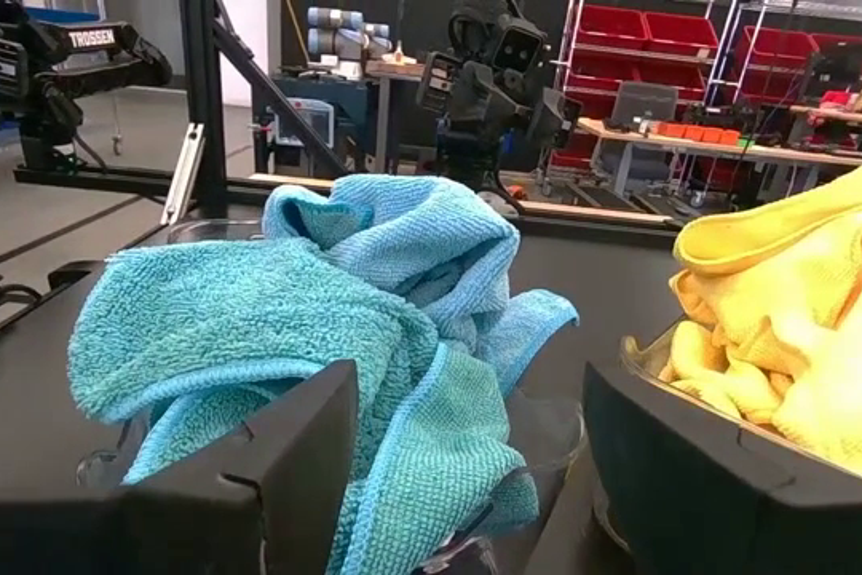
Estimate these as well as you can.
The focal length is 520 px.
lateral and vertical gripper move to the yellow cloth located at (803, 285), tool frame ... right: 0.185 m; down: 0.034 m
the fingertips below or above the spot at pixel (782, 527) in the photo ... above
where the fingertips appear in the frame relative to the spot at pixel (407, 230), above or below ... below
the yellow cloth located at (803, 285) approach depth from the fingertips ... 0.155 m
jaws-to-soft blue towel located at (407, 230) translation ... left: 0.018 m; up: 0.003 m; forward: 0.118 m
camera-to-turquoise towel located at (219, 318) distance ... 0.194 m
